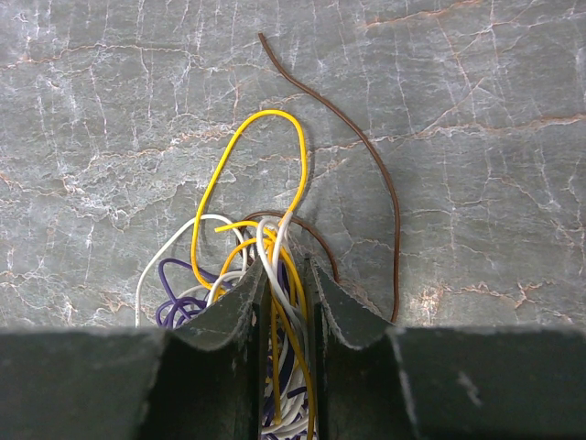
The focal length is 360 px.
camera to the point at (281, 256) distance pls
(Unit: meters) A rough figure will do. 0.14 m
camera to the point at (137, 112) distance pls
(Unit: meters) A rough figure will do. 0.18 m
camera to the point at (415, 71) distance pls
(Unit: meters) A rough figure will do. 0.14 m
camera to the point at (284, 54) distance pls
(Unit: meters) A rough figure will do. 0.16 m
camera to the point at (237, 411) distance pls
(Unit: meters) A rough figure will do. 0.06 m
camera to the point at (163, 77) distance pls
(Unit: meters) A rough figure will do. 0.17 m
